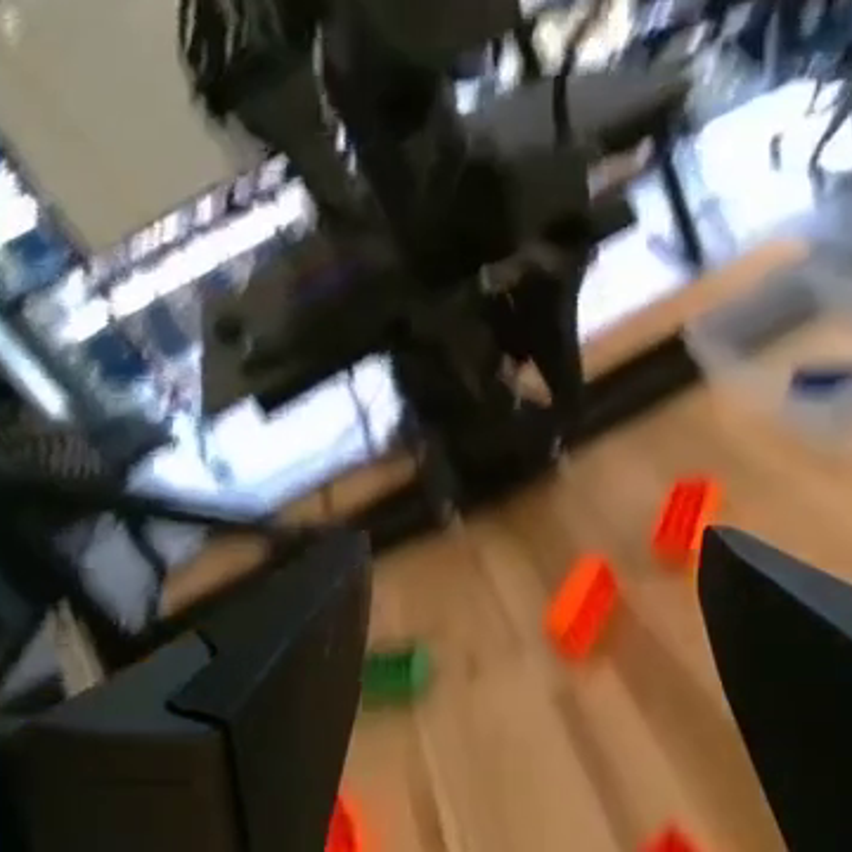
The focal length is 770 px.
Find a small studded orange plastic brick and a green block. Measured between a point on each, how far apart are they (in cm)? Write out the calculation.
Small studded orange plastic brick: at (585, 599), depth ≈ 50.6 cm
Green block: at (396, 670), depth ≈ 54.0 cm
Gap across the image ≈ 14.1 cm
Depth gap = 54.0 − 50.6 = 3.4 cm
Total distance = √(gap across the image² + depth gap²) = √(14.1² + 3.4²) = 14.5 cm
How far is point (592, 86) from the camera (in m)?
1.165
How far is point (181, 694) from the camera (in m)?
0.062
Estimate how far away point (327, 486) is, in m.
0.835
